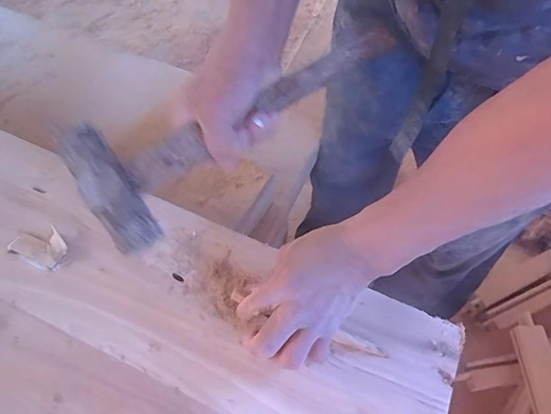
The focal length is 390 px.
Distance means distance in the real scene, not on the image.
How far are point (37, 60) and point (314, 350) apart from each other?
0.77 meters

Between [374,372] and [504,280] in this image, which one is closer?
[374,372]

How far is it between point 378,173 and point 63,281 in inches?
20.94

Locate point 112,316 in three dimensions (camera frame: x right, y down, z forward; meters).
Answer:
(-0.167, 0.112, 0.402)

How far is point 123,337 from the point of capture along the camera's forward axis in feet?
1.28

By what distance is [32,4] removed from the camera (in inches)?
64.28

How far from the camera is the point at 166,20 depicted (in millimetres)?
1816

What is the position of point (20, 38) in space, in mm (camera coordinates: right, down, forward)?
(-521, -345, 804)

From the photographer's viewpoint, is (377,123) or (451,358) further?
(377,123)

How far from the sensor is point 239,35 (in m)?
0.33

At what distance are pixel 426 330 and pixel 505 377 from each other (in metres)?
0.52

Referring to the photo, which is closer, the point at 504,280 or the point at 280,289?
the point at 280,289

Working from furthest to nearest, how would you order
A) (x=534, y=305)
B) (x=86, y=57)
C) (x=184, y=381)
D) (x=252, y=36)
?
(x=534, y=305)
(x=86, y=57)
(x=184, y=381)
(x=252, y=36)

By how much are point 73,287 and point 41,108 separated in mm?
452

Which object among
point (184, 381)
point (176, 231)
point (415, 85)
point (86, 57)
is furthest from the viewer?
point (86, 57)

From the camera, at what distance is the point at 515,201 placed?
0.874 feet

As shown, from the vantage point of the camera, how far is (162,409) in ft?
1.18

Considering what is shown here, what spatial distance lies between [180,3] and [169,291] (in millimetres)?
1861

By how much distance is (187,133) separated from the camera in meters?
0.37

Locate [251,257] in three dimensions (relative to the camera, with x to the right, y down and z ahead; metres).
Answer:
(-0.027, 0.057, 0.444)

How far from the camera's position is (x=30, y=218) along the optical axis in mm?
452

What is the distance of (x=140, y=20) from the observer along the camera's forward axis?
5.821ft

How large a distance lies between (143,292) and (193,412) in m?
0.13
